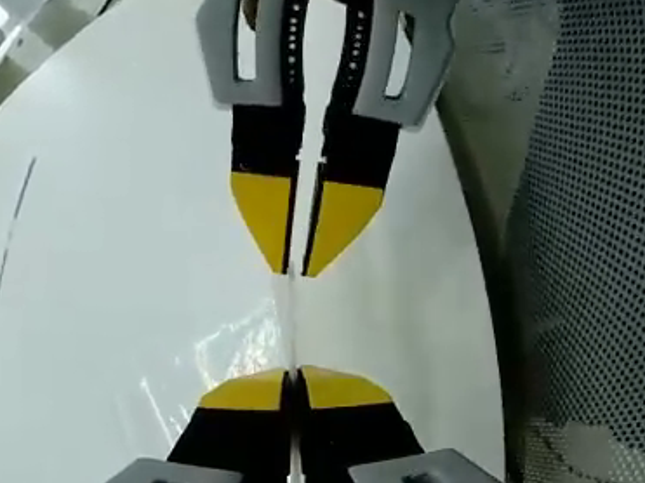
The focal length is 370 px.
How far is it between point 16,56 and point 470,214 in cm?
319.3

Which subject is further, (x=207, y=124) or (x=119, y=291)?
(x=207, y=124)

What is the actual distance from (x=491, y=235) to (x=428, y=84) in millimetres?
127

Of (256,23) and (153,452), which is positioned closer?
(256,23)

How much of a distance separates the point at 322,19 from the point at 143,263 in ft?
0.915

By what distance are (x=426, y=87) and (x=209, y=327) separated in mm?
199

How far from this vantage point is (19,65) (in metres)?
1.851

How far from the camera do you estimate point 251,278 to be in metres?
0.238

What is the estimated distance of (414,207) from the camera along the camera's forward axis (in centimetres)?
21.6

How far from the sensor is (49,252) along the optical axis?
345 mm

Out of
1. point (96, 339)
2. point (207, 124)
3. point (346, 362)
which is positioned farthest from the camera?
point (207, 124)

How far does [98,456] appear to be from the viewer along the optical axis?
226 millimetres

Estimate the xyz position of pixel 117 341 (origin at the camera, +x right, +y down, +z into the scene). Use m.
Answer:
(-0.164, 0.086, 0.260)

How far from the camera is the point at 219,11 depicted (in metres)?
0.092

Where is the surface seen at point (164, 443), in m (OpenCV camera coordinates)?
(-0.105, 0.146, 0.214)

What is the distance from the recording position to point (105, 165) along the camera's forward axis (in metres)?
0.358

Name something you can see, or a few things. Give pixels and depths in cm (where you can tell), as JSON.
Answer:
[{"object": "clear plastic resealable bag", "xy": [285, 311]}, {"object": "white glossy desk", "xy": [103, 301], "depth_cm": 28.2}]

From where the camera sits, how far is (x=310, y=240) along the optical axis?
0.147 metres
